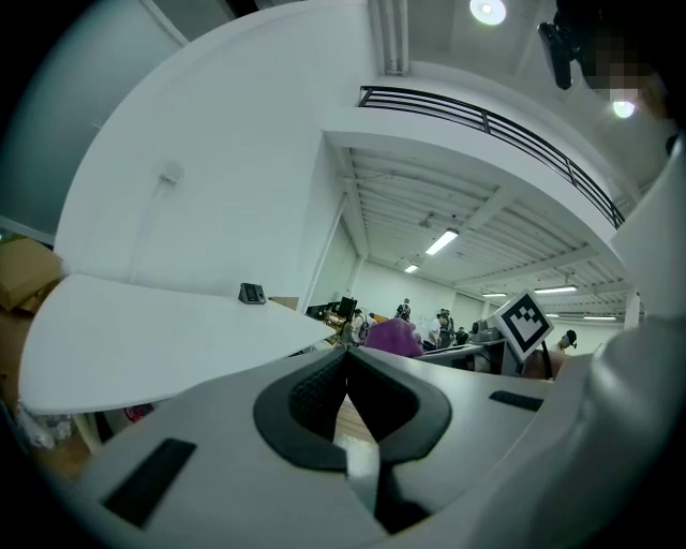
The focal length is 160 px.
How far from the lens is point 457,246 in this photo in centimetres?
310.4

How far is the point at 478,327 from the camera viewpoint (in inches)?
7.70

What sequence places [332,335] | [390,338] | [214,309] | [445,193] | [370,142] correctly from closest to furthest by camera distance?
[390,338] < [214,309] < [332,335] < [370,142] < [445,193]

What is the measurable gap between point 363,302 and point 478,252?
3430 mm

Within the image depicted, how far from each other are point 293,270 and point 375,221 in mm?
2556

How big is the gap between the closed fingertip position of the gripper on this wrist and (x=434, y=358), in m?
0.128

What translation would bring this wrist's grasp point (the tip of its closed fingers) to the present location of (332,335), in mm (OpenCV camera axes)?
(-76, 301, 782)

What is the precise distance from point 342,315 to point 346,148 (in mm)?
3919

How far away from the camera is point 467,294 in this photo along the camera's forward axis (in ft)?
14.773

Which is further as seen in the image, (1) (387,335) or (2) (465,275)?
(2) (465,275)

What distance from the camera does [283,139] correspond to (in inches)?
37.02

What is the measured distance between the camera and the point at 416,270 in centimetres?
471.9

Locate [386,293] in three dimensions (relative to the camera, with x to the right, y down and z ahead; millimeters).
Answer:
(1292, 615, 4893)

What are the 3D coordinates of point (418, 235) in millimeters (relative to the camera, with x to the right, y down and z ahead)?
(1690, -873, 3464)

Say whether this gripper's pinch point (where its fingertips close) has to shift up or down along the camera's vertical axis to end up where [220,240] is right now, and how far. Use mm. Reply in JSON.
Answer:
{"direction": "up", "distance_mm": 244}

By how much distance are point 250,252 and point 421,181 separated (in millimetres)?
2124

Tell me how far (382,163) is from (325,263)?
77.47 inches

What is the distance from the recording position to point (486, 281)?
12.410ft

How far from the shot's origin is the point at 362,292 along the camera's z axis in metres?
5.045

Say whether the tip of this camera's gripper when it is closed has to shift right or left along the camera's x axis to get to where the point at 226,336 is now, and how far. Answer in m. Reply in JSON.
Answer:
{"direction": "left", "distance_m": 0.403}

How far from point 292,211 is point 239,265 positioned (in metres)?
0.679

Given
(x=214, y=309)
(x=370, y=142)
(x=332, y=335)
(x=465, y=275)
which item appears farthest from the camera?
(x=465, y=275)

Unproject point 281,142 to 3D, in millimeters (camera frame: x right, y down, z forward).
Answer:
(-456, -950, 935)

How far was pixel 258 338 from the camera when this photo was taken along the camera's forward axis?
535 millimetres

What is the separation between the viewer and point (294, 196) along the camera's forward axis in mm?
1329

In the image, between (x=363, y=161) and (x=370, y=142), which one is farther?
(x=363, y=161)

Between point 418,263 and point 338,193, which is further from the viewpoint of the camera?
point 418,263
